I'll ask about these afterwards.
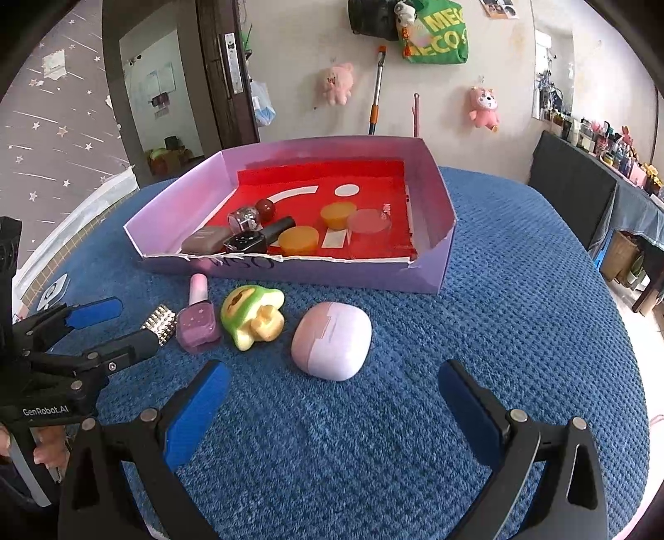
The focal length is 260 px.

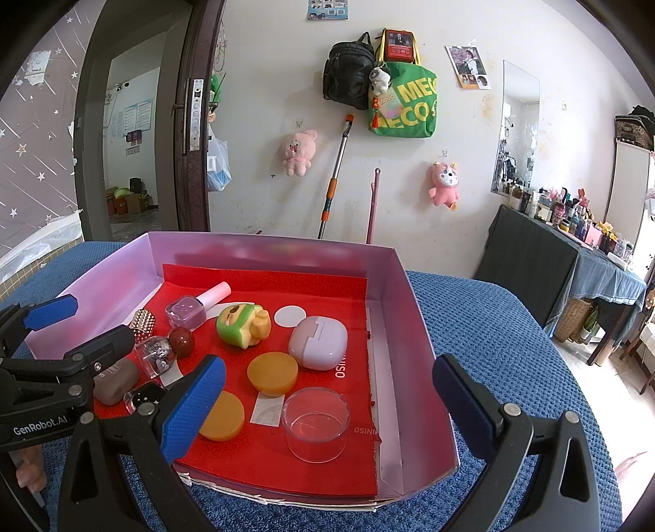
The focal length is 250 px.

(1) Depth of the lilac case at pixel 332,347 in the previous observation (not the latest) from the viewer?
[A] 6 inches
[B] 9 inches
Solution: [A]
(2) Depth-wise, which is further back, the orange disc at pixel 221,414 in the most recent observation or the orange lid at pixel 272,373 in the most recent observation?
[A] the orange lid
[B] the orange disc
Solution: [A]
